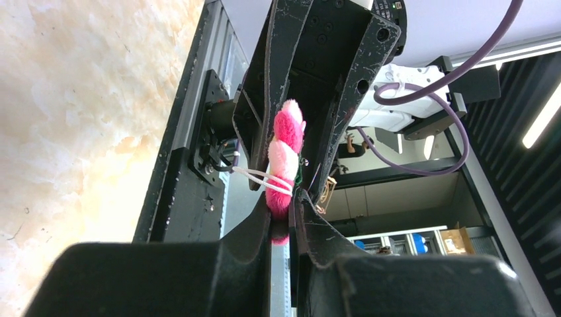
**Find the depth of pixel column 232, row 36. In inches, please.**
Pixel column 232, row 36 sits about 25 in away.

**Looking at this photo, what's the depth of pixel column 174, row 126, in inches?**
Roughly 14 in.

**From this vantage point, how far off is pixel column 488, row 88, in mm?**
I'd say 839 mm.

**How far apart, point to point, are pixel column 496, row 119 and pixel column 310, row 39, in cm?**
They're about 426 cm apart.

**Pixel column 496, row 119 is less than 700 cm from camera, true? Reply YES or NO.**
YES.

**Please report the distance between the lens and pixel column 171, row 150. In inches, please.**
Close to 14 in.

